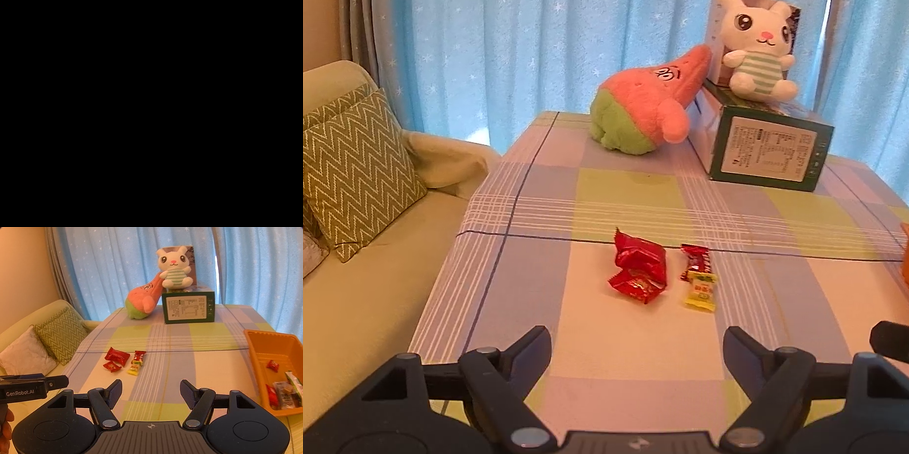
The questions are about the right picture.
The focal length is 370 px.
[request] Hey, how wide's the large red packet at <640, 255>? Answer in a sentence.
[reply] Side to side, the width of the large red packet at <640, 255> is about 57 mm.
